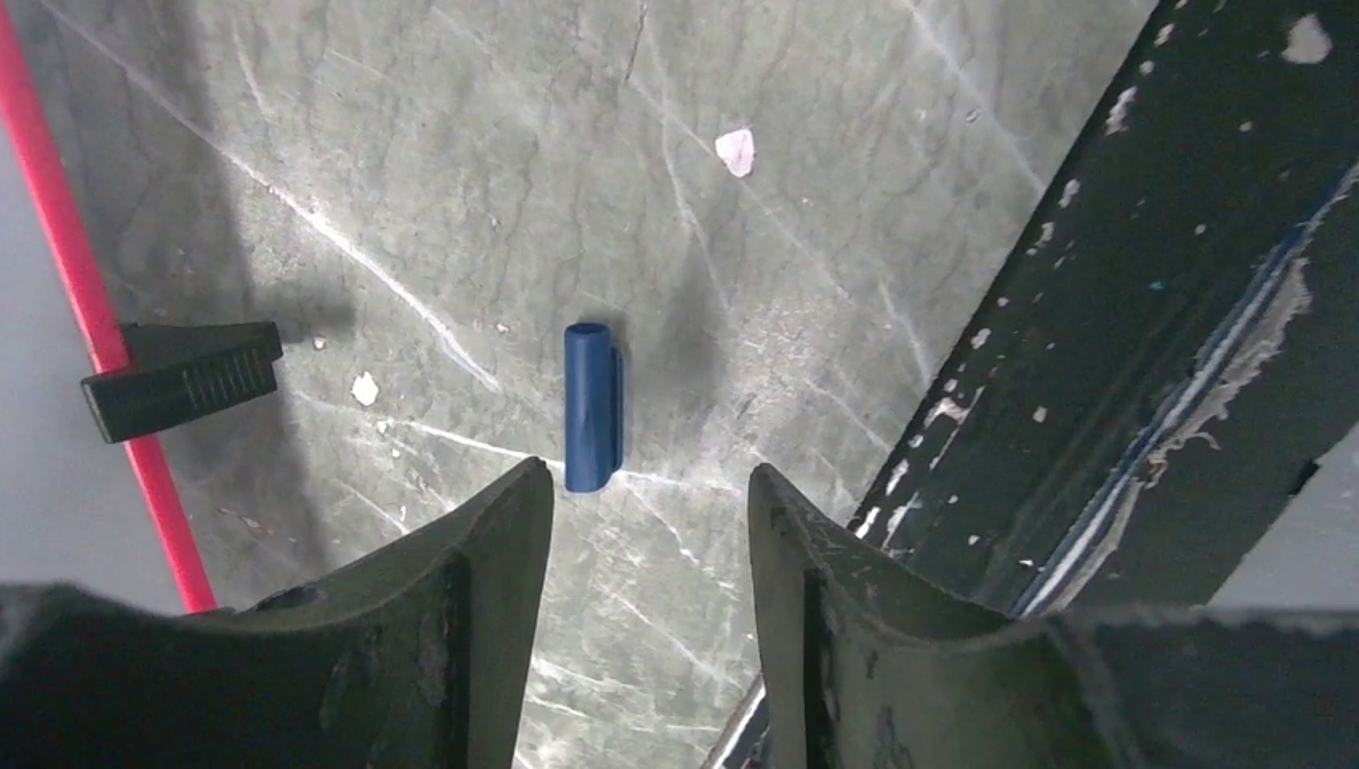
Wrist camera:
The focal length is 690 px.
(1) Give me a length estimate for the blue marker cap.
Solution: About 1.6 inches.
